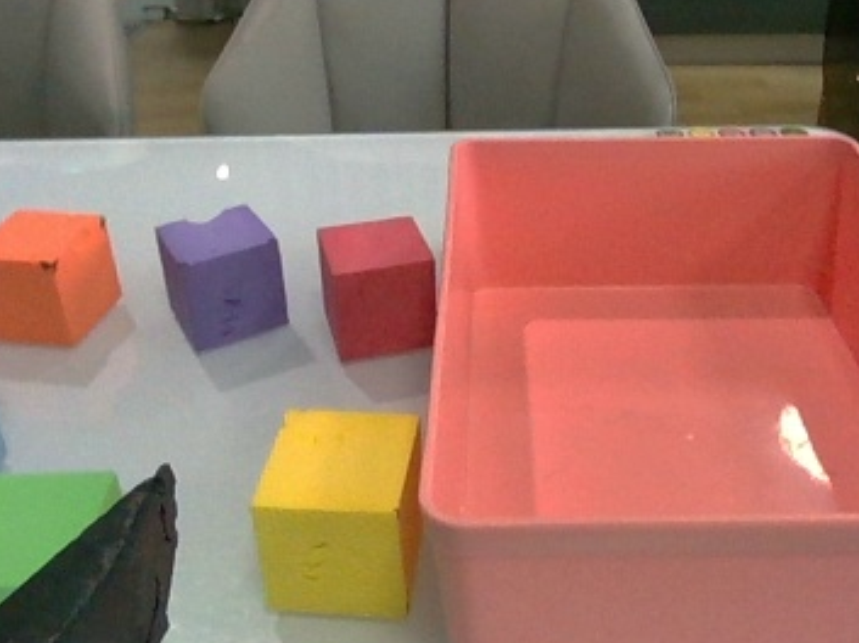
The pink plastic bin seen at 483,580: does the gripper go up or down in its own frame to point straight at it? down
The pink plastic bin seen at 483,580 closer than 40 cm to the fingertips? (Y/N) Y
